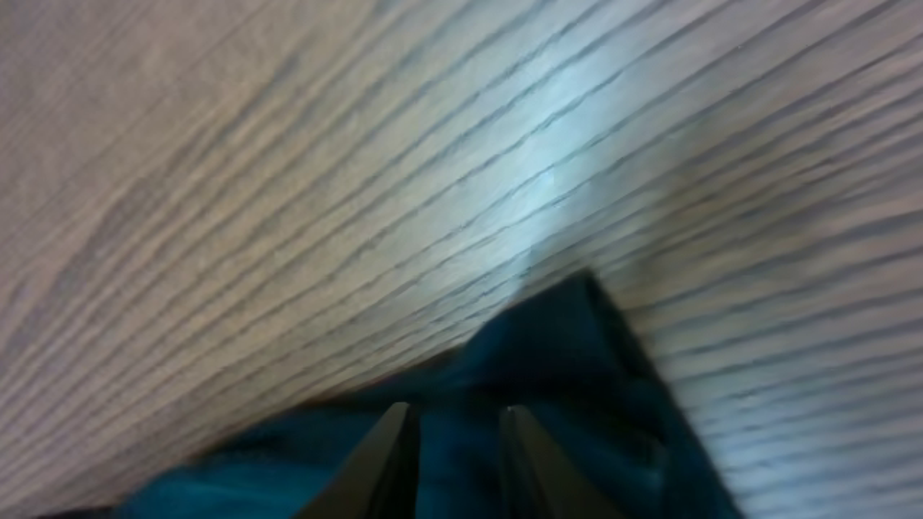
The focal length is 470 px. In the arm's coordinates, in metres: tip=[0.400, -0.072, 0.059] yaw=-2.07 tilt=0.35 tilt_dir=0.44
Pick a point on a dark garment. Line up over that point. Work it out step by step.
Dark garment: pixel (553, 359)
Going straight down, the gripper lands at: (512, 324)
Error right in the image ≈ 0.014 m
Error up in the image ≈ -0.009 m
Image right, in the arm's axes = (cos(yaw), sin(yaw)) = (cos(-2.07), sin(-2.07)) = (-0.479, -0.878)
Image up, in the arm's axes = (-sin(yaw), cos(yaw)) = (0.878, -0.479)
Move = error right * image right + error up * image up = 0.014 * (-0.479, -0.878) + (-0.009) * (0.878, -0.479) = (-0.015, -0.008) m
Target = tip + move = (0.400, -0.072) + (-0.015, -0.008) = (0.385, -0.080) m
Length of the move = sqrt((-0.015)^2 + (-0.008)^2) = 0.017 m
Lined up already (within 0.02 m)? 0.017 < 0.02, so yes
